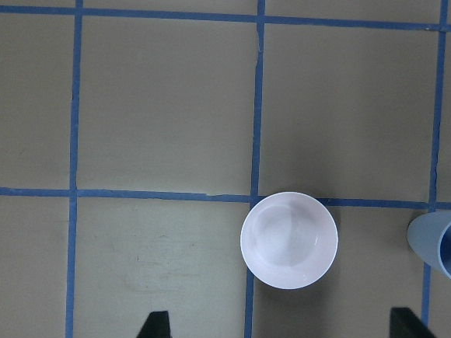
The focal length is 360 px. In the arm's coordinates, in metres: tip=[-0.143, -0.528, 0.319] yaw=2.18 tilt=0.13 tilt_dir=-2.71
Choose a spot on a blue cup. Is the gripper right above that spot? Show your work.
Blue cup: pixel (435, 235)
Spot straight below the gripper: (255, 235)
Gap right in the image ~ 0.196 m
Gap up in the image ~ 0.006 m
Image right, in the arm's axes = (cos(yaw), sin(yaw)) = (cos(2.18), sin(2.18)) = (-0.572, 0.820)
Image up, in the arm's axes = (-sin(yaw), cos(yaw)) = (-0.820, -0.572)
Move = gap right * image right + gap up * image up = 0.196 * (-0.572, 0.820) + 0.006 * (-0.820, -0.572) = (-0.117, 0.157) m
Goal = tip + move = (-0.143, -0.528) + (-0.117, 0.157) = (-0.260, -0.371) m
Distance to move = sqrt((-0.117)**2 + 0.157**2) = 0.196 m
Lined up (within 0.02 m)? 0.196 >= 0.02, so no
